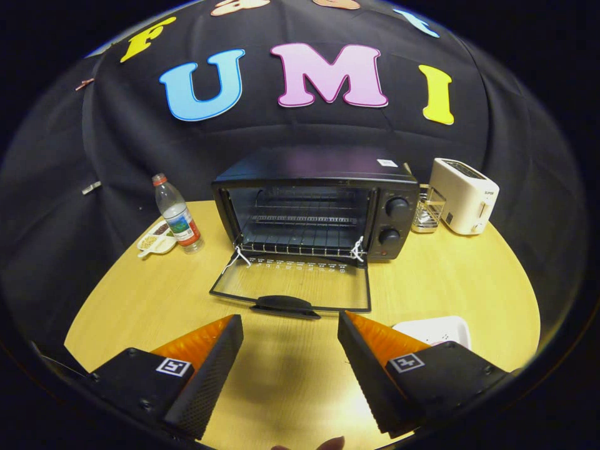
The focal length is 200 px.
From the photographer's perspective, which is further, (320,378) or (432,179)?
(432,179)

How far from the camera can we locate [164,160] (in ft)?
2.048

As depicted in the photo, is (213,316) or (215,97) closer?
(213,316)

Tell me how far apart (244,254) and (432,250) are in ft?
1.346

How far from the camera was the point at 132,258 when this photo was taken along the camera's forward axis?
1.455 feet

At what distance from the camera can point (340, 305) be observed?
0.307m

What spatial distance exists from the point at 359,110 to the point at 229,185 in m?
0.522

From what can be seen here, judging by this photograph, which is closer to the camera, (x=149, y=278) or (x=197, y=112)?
(x=149, y=278)

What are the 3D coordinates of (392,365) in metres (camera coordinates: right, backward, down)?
(0.042, -0.062, 0.070)

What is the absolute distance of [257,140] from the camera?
61.1 cm

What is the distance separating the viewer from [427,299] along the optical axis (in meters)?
0.289

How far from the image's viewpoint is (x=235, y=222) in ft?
1.196

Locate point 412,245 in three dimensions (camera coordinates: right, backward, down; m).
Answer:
(0.253, -0.411, 0.051)

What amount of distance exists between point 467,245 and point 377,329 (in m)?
0.456

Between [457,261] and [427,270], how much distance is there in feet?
0.296

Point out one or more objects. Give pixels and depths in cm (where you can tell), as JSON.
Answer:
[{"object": "plastic water bottle", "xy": [177, 216]}, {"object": "white pop-up toaster", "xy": [464, 195], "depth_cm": 36.2}, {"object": "small clear glass container", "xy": [427, 209]}, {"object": "small white tray", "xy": [157, 240], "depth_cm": 48.4}, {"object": "dark handle", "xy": [284, 305], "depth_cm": 28.0}, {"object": "round wooden desk", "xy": [448, 281], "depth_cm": 31.0}]

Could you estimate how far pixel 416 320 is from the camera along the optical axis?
26.1 cm

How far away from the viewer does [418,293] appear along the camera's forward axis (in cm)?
30.5
